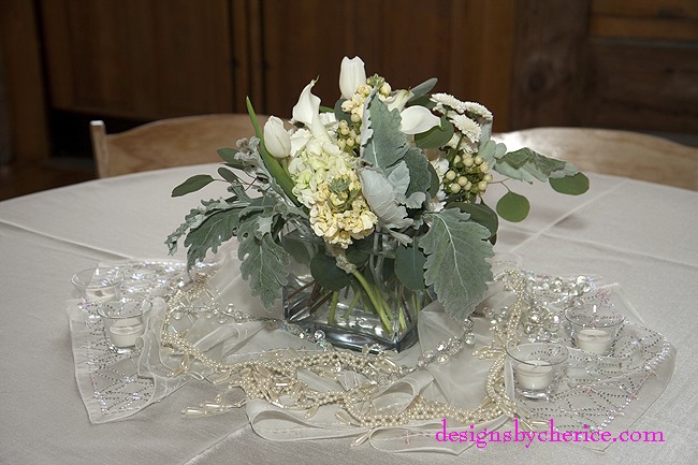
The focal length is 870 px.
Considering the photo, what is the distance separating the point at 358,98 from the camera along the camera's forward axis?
89 cm

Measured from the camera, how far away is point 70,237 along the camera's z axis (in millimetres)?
1355

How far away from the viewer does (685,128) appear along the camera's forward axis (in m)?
3.09

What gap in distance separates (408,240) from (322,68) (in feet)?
9.20

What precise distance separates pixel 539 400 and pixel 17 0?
3897 mm

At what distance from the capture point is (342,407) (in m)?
0.89

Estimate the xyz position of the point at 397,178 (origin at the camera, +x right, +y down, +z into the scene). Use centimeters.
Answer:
(5, -5, 85)

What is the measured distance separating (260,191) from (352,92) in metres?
0.14

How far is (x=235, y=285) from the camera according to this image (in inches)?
43.1

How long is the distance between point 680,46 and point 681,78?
11cm

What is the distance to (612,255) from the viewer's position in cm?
131

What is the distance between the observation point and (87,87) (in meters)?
4.27

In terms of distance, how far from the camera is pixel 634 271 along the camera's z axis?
1250mm

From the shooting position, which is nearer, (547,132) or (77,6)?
(547,132)

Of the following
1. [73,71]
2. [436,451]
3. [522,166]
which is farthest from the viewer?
[73,71]

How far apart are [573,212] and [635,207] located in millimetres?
114

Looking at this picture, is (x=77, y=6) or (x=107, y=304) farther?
(x=77, y=6)

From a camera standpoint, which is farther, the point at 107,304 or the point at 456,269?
the point at 107,304

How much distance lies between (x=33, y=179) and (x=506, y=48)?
2300mm

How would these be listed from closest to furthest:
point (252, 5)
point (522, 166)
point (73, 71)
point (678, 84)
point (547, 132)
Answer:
1. point (522, 166)
2. point (547, 132)
3. point (678, 84)
4. point (252, 5)
5. point (73, 71)

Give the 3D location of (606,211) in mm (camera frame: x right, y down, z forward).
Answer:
(441, -37, 1499)

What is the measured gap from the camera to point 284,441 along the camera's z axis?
84cm

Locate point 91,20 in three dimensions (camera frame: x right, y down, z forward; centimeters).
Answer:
(-121, -99, 411)
